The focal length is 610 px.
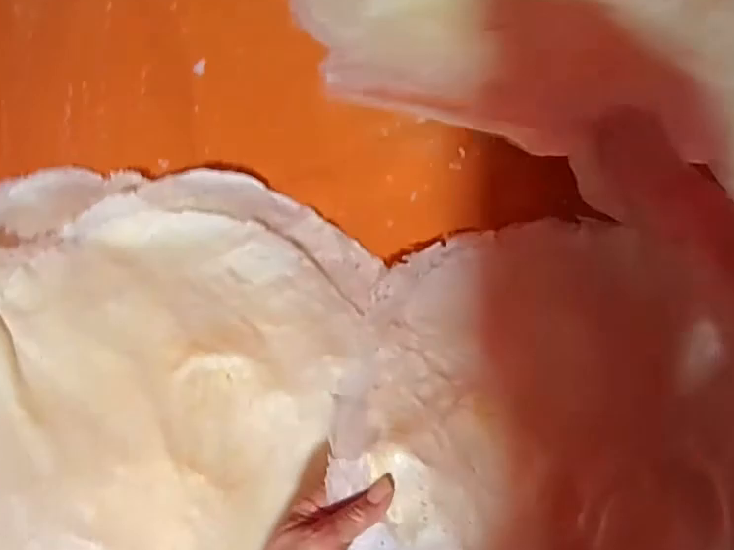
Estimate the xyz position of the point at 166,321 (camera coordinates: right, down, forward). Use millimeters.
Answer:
(-152, 35, 441)

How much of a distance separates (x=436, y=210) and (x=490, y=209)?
0.149 ft

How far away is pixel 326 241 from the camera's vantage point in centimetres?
48.6

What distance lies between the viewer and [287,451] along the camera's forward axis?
0.412 metres

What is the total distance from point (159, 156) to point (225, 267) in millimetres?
146

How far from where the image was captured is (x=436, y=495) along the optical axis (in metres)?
0.342

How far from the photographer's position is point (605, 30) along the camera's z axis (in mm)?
526

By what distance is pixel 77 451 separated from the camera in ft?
1.307

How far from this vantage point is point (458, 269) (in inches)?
18.04

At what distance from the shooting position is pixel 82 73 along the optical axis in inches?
22.40

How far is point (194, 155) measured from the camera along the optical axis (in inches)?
20.73

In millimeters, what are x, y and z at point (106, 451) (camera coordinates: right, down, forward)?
(-191, 129, 401)

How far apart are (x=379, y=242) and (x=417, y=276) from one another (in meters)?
0.059

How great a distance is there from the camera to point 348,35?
0.561 metres

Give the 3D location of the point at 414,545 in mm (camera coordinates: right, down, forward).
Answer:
(29, 157, 327)

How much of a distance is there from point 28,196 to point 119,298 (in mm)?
162
